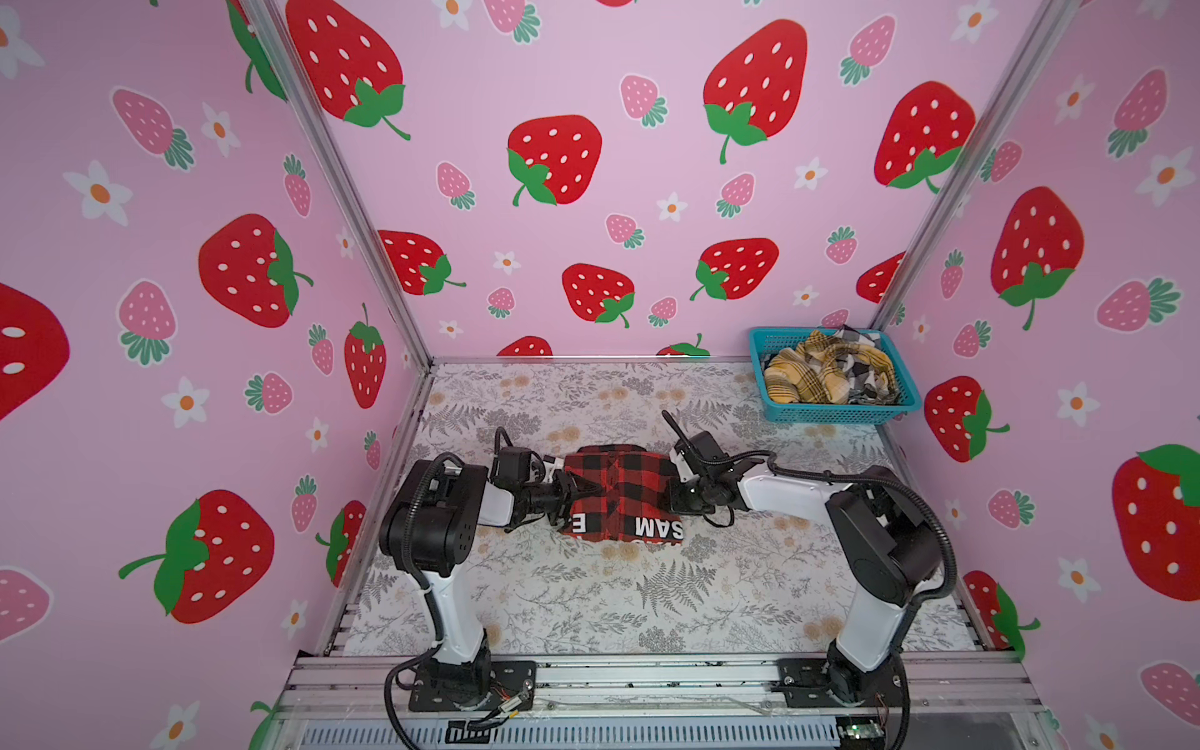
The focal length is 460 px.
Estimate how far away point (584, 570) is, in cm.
88.0
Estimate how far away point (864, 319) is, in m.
1.174
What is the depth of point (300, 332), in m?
0.809
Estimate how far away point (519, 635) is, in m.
0.806
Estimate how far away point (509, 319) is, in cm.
117.3
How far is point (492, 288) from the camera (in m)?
1.107
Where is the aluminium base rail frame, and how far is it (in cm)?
(312, 702), 74.4 cm
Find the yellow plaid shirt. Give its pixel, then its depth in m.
(812, 372), 1.059 m
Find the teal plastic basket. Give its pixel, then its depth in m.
(806, 376), 1.058 m
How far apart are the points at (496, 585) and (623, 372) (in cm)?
60.3
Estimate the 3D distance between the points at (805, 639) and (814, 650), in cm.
2.0
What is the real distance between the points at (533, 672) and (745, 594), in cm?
40.0
